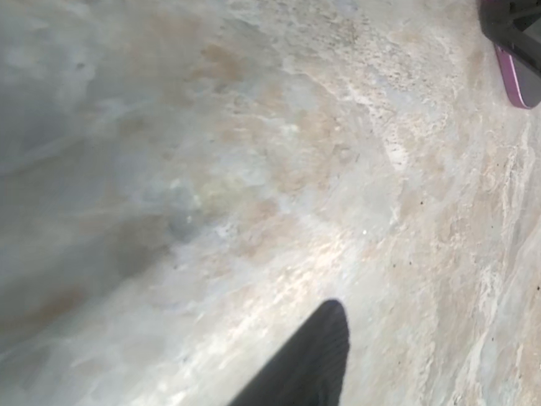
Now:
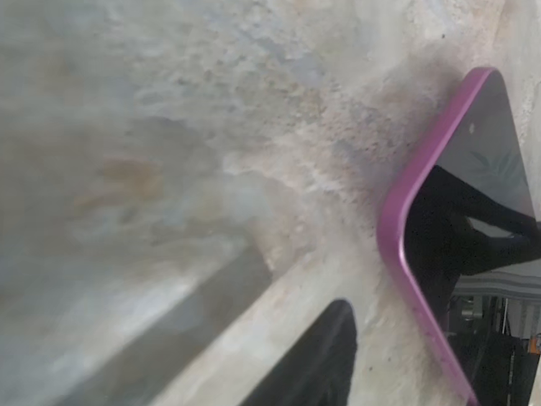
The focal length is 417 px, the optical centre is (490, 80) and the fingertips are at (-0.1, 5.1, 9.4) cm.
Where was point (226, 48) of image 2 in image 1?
out of view
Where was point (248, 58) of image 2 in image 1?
out of view
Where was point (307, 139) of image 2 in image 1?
[344, 58]
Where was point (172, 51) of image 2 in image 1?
out of view
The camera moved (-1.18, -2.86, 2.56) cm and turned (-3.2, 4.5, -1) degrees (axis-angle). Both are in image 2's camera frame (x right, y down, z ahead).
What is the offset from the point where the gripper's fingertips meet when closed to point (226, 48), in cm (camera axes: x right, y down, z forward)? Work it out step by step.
In image 1: out of view, so can't triangulate
Depth by eye ~ 8.7 cm
Right of the camera = (x - centre x) * depth / focal length = (226 - 490) * 8.7 / 417 = -5.5 cm
Down from the camera = (y - centre y) * depth / focal length = (48 - 80) * 8.7 / 417 = -0.7 cm
From the fingertips = (right, down, depth) - fingertips = (-5.5, -0.7, 8.7) - (-0.1, 5.1, 9.4) = (-5.4, -5.8, -0.7) cm
If I closed now, would that point be between the fingertips? no
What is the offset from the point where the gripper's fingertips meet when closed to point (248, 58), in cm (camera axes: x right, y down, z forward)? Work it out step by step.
In image 1: out of view, so can't triangulate
Depth by eye ~ 9.1 cm
Right of the camera = (x - centre x) * depth / focal length = (248 - 490) * 9.1 / 417 = -5.3 cm
Down from the camera = (y - centre y) * depth / focal length = (58 - 80) * 9.1 / 417 = -0.5 cm
From the fingertips = (right, down, depth) - fingertips = (-5.3, -0.5, 9.1) - (-0.1, 5.1, 9.4) = (-5.2, -5.6, -0.3) cm
If I closed now, would that point be between the fingertips? no
